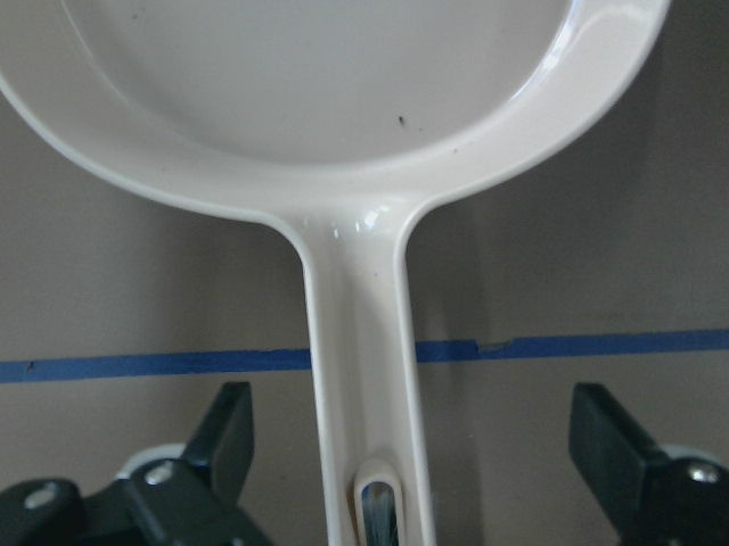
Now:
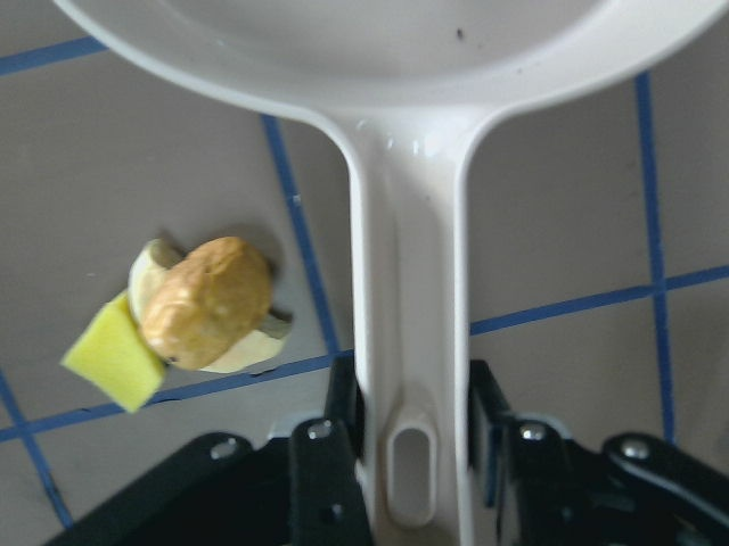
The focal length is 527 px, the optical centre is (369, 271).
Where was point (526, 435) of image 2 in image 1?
on the gripper
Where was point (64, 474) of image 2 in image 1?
out of view
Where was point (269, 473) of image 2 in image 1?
on the gripper
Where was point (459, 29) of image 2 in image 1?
moved
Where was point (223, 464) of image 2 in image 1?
on the gripper
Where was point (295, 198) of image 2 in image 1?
out of view
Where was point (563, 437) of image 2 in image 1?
on the gripper
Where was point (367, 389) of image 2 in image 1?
moved
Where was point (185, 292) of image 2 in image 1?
out of view
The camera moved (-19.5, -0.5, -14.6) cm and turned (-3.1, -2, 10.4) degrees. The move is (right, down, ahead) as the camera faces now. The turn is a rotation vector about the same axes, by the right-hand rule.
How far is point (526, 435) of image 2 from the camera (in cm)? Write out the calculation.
Match in image 1: it moves with the camera, so can't triangulate
Estimated depth: about 10.5 cm
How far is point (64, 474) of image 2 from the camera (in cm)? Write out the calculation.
Match in image 1: out of view, so can't triangulate
Estimated depth: about 37.1 cm
